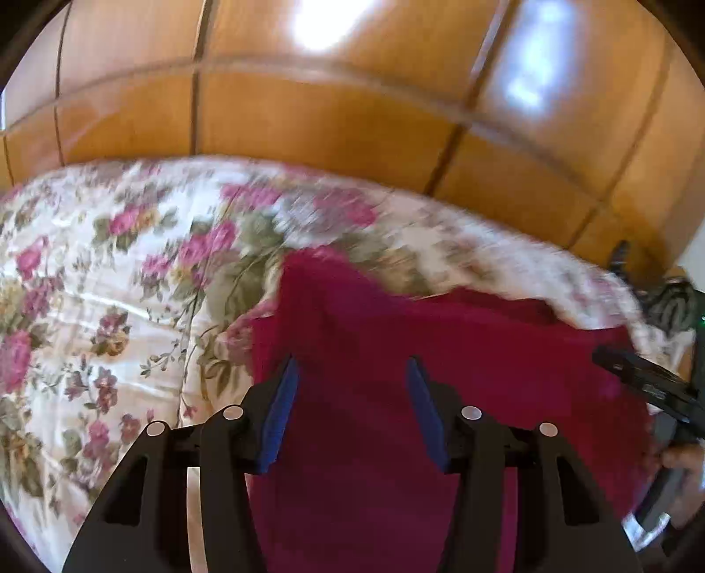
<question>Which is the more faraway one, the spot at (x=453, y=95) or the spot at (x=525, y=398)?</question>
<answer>The spot at (x=453, y=95).</answer>
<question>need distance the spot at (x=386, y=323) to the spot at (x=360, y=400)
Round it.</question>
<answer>2in.</answer>
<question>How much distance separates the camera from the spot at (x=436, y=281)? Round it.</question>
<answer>10in.</answer>
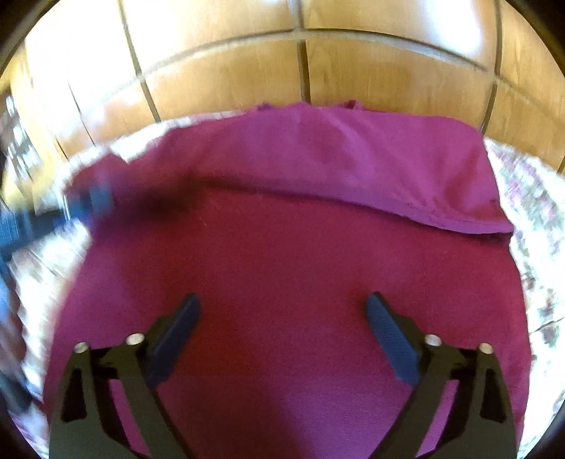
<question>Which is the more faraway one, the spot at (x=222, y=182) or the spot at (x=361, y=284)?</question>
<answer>The spot at (x=222, y=182).</answer>
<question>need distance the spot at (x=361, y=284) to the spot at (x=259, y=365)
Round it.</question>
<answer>3in.</answer>
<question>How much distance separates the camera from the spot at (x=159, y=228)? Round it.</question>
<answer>7in.</answer>
